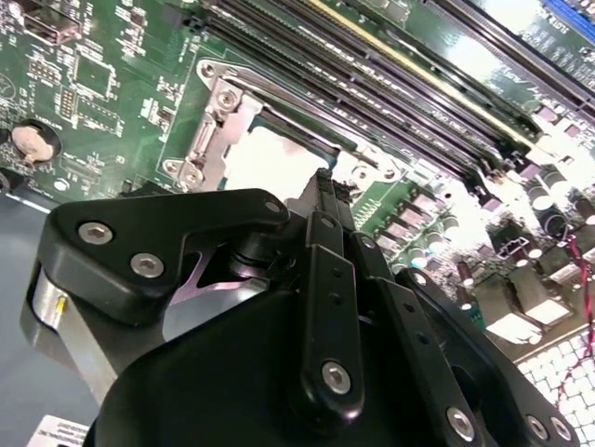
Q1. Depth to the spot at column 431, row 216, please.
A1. 19 cm

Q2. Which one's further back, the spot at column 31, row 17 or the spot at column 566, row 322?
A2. the spot at column 566, row 322

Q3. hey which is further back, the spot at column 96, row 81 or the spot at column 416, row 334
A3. the spot at column 96, row 81

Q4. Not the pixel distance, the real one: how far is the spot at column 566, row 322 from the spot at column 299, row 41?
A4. 19 cm

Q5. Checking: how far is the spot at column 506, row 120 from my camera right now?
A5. 15 cm

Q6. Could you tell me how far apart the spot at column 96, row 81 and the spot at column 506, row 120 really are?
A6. 18 cm

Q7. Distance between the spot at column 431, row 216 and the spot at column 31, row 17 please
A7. 19 cm

